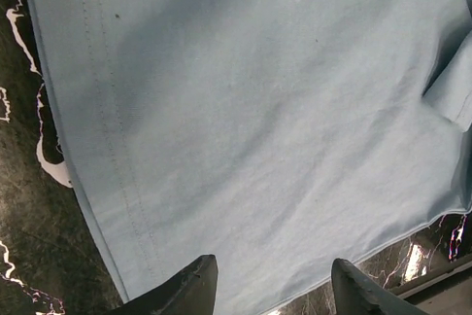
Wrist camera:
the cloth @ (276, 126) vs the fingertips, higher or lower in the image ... Higher.
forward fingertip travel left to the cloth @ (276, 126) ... 100 millimeters.
